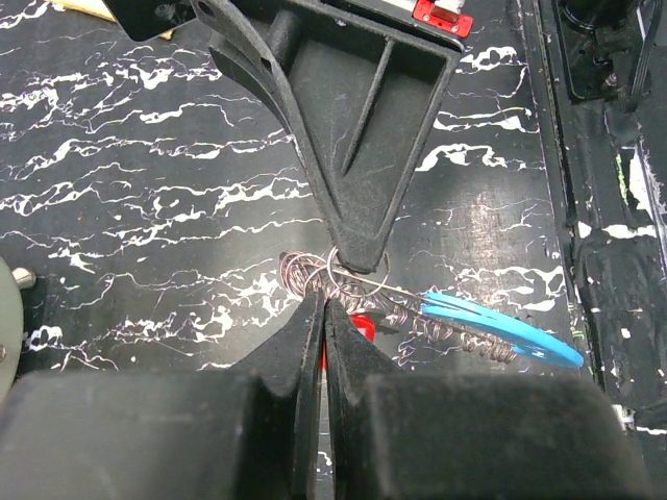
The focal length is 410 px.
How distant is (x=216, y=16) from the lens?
0.15 metres

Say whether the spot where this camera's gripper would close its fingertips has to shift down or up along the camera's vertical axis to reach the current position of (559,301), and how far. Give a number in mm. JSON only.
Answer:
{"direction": "down", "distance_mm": 24}

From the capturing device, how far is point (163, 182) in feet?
1.47

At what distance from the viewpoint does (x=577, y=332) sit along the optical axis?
1.145ft

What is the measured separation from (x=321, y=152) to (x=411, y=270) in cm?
25.2

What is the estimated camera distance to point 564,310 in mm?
352

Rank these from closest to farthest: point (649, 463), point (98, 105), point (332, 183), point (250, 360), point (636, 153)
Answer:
point (250, 360), point (332, 183), point (649, 463), point (636, 153), point (98, 105)

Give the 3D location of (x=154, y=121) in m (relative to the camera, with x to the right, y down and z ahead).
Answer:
(-0.197, -0.152, 0.468)

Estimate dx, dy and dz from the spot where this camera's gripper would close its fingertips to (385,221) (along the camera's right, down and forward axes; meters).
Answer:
(0.023, -0.030, -0.004)

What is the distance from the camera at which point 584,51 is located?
1.294 ft

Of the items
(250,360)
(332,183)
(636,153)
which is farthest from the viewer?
(636,153)

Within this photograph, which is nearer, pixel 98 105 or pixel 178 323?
pixel 178 323

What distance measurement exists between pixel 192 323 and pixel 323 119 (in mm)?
312

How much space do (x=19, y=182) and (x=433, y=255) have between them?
0.48m

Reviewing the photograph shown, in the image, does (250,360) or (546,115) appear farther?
(546,115)

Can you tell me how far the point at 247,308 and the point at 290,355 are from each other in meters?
0.32

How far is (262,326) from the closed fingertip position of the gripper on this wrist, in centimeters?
25.7

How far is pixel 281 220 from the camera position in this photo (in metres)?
0.41

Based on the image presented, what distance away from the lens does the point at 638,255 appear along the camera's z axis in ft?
1.16

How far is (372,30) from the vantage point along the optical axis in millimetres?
137

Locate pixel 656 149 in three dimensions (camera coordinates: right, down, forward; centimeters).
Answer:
(30.0, -9.4, 36.7)

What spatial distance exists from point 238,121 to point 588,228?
14.38 inches

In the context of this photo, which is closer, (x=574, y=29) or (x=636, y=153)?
(x=636, y=153)

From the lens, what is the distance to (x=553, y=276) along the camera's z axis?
360 millimetres

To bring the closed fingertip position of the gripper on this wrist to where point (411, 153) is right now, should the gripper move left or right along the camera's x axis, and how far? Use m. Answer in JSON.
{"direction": "right", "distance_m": 0.032}

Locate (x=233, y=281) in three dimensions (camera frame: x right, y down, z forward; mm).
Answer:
(-91, 29, 408)

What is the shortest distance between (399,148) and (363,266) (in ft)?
0.15
